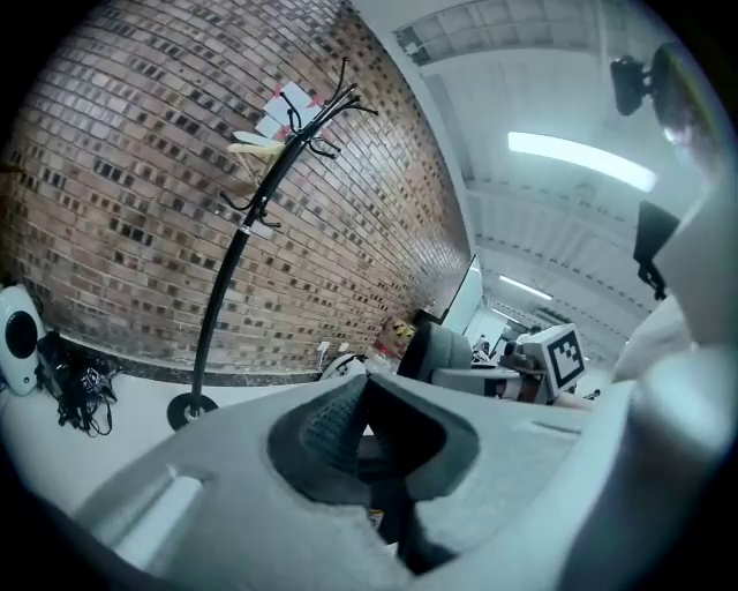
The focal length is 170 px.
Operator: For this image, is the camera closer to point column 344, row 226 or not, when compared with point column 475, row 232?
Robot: Yes.
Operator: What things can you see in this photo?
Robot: A coat rack, a brick wall, ceiling lights, a bundle of black cables, papers and gripper jaws.
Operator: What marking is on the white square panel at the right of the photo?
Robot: It has a blocky black and white pattern, like a printed square code.
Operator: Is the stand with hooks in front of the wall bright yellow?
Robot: No, the stand with hooks is black.
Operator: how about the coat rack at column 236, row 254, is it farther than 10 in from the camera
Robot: Yes.
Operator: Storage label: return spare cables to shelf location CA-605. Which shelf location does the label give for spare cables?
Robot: The label gives shelf location CA-605.
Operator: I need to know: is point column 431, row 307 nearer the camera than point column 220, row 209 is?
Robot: No.
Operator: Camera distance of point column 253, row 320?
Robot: 34.4 in.
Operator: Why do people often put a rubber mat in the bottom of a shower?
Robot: A rubber mat gives their feet grip so they are less likely to slip on the wet surface.
